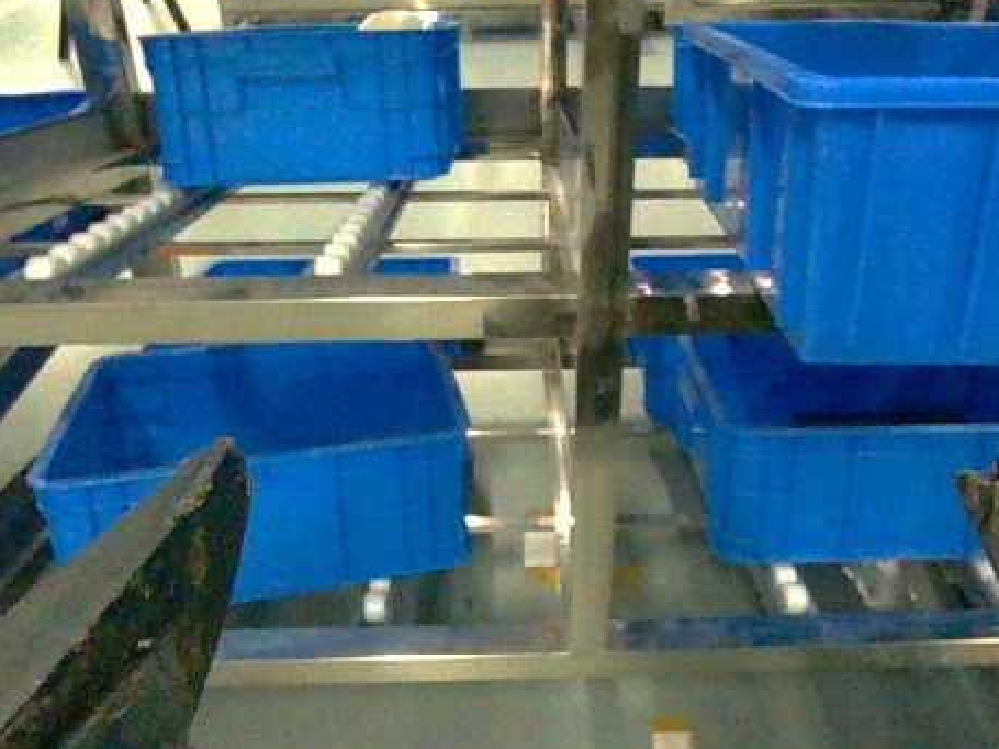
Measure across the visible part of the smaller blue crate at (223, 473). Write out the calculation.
True size ≈ 41.3 cm
Endpoints: (29, 480), (464, 465)
Size in pixels = √((464 − 29)² + (480 − 465)²) = 435 px
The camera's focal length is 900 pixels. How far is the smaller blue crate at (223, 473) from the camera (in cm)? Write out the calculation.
Distance = focal length × true size ÷ size in pixels = 900 × 41.3 ÷ 435 = 85.4 cm
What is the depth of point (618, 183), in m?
0.630
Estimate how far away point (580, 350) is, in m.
0.699
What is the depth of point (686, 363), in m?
1.085
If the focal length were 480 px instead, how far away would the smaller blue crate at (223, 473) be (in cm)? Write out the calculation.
Distance = focal length × true size ÷ size in pixels = 480 × 41.3 ÷ 435 = 45.6 cm
